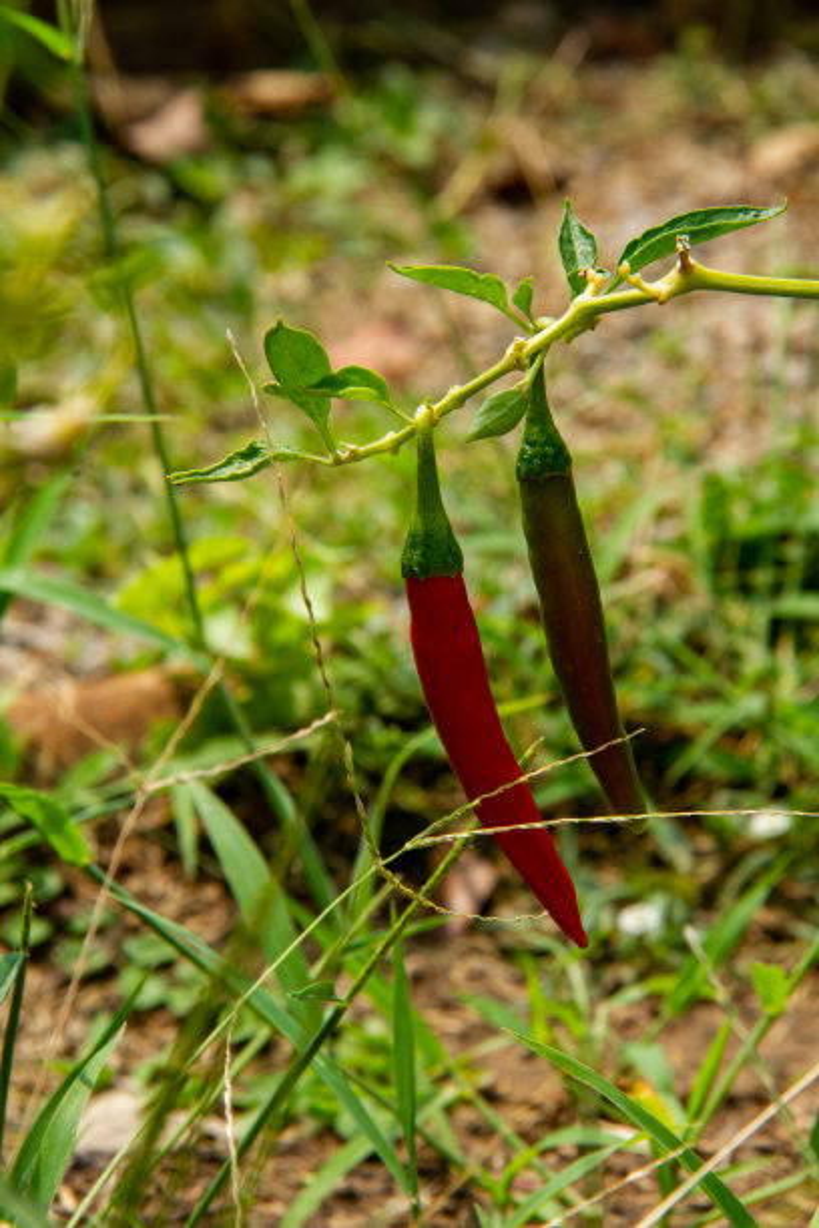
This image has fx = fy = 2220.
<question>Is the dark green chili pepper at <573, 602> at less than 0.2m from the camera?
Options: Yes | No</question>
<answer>No</answer>
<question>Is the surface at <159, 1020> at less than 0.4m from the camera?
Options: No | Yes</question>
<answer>No</answer>
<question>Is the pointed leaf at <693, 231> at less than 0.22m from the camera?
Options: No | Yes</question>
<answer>No</answer>
